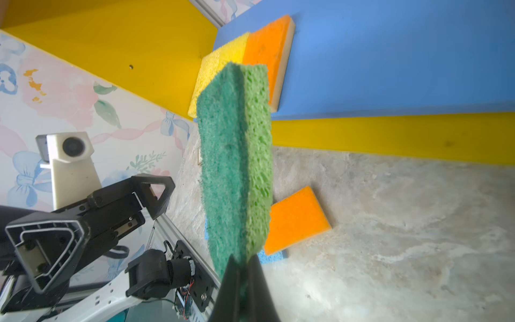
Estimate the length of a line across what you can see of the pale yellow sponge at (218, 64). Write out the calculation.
True span ≈ 14.9 cm
Opposite edges: (192, 96), (244, 33)
Span in the image = √((244 − 192)² + (96 − 33)²) = 82 px
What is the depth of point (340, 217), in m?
0.277
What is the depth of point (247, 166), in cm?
7.6
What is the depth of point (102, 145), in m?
0.557
